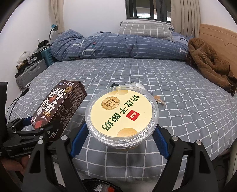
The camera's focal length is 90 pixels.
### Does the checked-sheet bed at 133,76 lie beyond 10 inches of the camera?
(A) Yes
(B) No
A

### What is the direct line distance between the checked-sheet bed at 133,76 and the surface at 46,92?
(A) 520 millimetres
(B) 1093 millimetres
A

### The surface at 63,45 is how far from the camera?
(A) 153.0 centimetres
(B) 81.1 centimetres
B

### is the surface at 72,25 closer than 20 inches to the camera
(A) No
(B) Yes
A

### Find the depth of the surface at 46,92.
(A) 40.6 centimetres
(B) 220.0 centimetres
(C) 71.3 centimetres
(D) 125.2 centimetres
A

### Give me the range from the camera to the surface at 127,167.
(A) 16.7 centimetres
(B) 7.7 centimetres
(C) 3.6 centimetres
A

